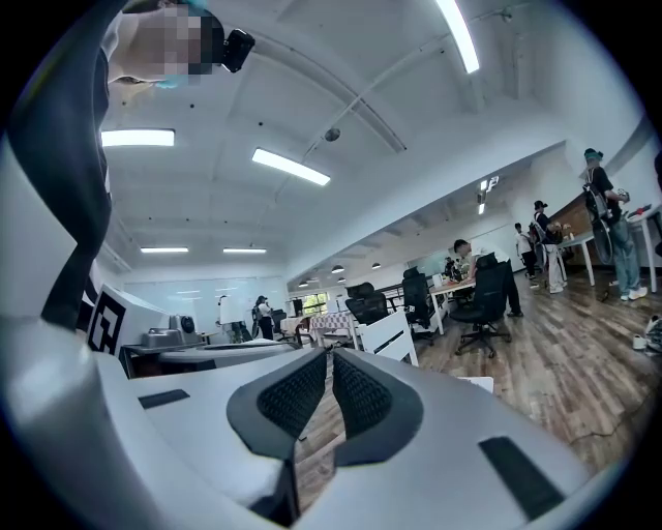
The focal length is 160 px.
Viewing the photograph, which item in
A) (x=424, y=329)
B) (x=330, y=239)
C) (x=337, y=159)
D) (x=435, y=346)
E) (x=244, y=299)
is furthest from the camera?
(x=244, y=299)

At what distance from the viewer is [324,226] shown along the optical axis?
4.136m

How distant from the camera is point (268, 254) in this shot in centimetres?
550.6

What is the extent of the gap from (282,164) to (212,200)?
2.371m

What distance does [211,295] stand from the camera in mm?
4098

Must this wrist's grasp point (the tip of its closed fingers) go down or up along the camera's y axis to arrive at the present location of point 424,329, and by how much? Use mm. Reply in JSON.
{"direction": "down", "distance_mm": 1023}

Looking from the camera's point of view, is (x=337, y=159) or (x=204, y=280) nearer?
(x=337, y=159)

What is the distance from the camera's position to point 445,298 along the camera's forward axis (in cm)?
326.4

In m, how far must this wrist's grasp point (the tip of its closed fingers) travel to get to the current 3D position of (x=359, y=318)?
1.843

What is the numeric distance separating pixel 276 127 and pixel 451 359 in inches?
153.54

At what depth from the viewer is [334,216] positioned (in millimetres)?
3845

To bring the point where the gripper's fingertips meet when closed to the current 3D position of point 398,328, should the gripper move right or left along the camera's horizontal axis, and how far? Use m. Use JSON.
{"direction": "right", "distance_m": 0.340}

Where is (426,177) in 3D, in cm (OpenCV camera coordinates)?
(163.6, -157.2, 223.2)

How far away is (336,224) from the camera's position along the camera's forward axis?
3.818m

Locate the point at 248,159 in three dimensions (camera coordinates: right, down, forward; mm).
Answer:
(-1518, -1942, 2255)

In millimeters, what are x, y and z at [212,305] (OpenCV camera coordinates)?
(-3755, 1199, 4039)

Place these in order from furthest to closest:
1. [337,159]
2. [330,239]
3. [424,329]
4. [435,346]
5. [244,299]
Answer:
[244,299]
[330,239]
[337,159]
[424,329]
[435,346]

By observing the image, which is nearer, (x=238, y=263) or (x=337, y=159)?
(x=337, y=159)

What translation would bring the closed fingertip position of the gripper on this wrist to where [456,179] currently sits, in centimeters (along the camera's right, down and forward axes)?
(198.5, -145.9, 177.3)

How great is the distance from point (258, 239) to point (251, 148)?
3.477 metres

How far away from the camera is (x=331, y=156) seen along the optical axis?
8.645ft

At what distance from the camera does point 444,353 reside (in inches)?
59.37

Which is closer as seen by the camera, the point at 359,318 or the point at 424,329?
the point at 359,318

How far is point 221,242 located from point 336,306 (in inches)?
180.22

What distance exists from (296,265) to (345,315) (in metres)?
3.346

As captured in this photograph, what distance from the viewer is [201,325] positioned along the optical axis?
3671 millimetres

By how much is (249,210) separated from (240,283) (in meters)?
2.466
